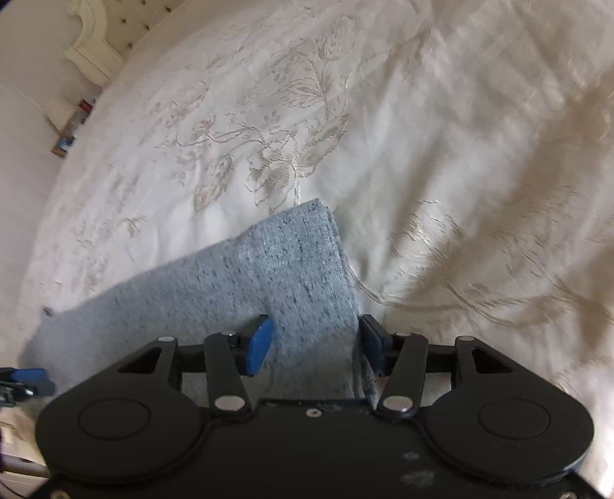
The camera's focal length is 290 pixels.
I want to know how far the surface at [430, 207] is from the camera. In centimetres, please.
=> 14.7
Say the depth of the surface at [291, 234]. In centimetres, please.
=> 17.5
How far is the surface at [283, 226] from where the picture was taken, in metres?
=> 0.177
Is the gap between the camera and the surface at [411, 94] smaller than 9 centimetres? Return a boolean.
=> false
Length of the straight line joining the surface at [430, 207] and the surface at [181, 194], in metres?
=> 0.206
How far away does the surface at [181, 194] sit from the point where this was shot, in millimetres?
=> 235
